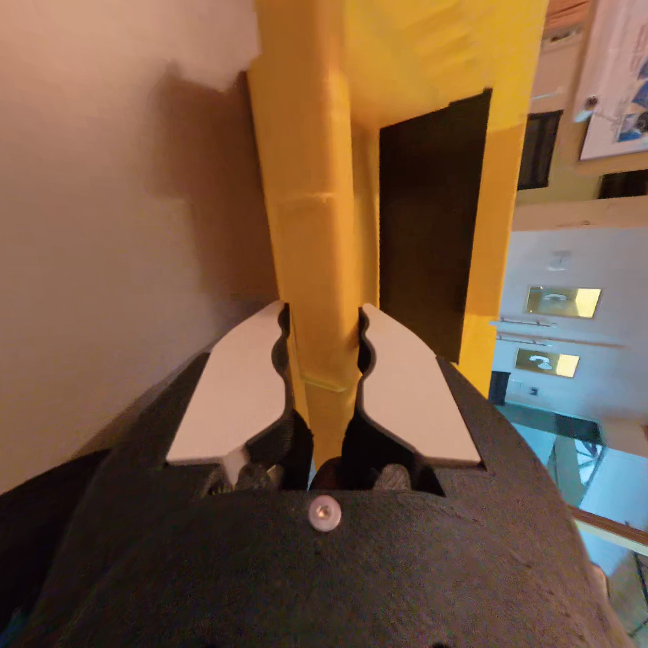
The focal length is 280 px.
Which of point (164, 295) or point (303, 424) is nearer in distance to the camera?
point (164, 295)

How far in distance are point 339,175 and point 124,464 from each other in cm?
9.8

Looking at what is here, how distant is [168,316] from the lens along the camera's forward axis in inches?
4.00

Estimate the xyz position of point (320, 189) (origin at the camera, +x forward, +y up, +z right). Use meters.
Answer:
(0.092, 0.045, -0.001)

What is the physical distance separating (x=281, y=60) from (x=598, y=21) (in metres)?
0.421

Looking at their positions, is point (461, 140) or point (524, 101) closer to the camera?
point (461, 140)

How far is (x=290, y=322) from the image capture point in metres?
0.124

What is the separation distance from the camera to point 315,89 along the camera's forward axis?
0.083 meters

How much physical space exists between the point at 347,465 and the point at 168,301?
0.368 feet

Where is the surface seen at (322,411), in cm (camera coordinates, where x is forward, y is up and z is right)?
(13.7, -4.3, -0.1)

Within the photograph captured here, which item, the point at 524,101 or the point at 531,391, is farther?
the point at 531,391

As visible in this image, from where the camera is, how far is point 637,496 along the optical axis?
4139 millimetres

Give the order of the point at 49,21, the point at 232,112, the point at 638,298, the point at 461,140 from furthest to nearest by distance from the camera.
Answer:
the point at 638,298, the point at 461,140, the point at 232,112, the point at 49,21

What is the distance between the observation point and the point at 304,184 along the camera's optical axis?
95 millimetres

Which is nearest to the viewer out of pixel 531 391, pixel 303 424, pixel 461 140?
pixel 303 424

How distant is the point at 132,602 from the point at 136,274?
83 mm

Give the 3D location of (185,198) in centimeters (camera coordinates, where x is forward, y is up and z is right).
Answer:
(10.1, 4.6, -5.1)

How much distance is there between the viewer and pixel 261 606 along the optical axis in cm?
4.0

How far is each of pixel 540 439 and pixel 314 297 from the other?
612.6 cm

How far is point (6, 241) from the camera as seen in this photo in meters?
0.066

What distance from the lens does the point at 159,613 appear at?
0.129 feet

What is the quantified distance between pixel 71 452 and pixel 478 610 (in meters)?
0.106

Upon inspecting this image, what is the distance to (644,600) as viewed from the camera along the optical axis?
382.5cm
